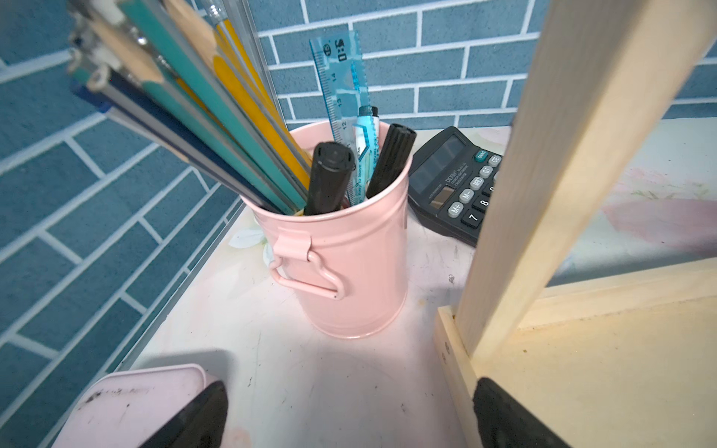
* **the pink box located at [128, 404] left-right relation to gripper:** left
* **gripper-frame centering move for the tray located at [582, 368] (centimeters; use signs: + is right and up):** 14.0, -4.4
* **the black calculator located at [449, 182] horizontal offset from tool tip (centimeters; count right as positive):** 9.6
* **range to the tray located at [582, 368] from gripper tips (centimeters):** 15.2
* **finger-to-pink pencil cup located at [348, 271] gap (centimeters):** 5.0
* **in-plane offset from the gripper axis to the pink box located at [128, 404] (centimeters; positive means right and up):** -13.7, -6.6
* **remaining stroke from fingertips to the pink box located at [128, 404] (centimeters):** 3.3
